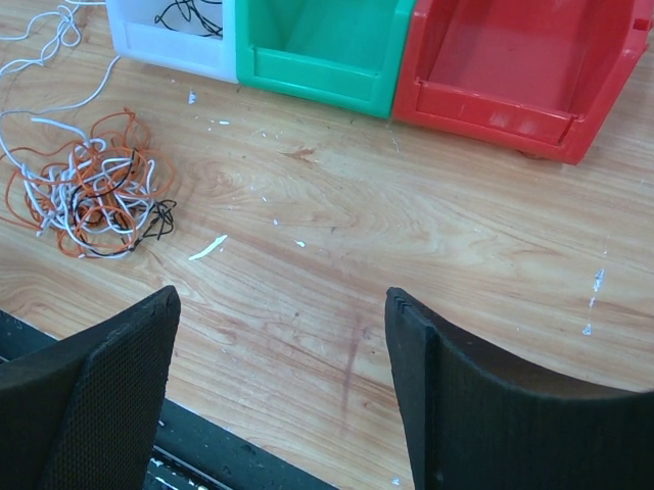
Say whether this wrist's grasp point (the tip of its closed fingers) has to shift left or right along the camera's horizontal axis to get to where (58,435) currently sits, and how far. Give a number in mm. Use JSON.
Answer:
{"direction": "left", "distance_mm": 31}

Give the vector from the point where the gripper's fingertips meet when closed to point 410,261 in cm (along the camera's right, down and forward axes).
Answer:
(7.1, -0.7, 15.3)

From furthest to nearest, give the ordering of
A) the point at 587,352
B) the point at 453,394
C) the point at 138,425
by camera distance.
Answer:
the point at 587,352 → the point at 138,425 → the point at 453,394

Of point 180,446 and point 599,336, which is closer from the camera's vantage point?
point 599,336

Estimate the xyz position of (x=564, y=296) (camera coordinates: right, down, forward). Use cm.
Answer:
(14.7, 3.2, 28.0)

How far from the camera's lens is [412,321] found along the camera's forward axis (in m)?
0.116

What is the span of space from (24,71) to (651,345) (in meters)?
0.560

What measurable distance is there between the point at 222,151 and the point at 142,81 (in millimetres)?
114

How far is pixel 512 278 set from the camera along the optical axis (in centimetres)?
28.8

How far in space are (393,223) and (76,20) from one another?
378 millimetres

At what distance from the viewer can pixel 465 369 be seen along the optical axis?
0.083 meters

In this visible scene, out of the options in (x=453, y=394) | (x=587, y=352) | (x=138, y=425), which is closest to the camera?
(x=453, y=394)

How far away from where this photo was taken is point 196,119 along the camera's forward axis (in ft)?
1.189

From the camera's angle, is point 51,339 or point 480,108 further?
point 51,339

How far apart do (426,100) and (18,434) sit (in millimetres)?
279

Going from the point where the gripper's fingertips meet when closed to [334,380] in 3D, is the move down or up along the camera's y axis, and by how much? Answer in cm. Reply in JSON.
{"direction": "down", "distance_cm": 7.0}

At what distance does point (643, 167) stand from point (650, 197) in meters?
0.021

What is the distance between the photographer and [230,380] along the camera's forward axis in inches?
11.80

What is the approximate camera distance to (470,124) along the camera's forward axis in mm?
286

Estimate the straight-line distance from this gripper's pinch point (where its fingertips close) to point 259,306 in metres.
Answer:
0.167

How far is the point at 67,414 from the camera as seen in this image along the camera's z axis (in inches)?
2.96

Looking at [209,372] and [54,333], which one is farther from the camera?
[54,333]

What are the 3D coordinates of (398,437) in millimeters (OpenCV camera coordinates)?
(43, 119, 274)

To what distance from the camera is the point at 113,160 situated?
0.998 ft

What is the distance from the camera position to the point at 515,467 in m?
0.065

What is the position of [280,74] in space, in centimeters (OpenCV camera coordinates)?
(-3.4, -12.4, 31.4)

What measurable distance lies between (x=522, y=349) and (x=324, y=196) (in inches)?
6.49
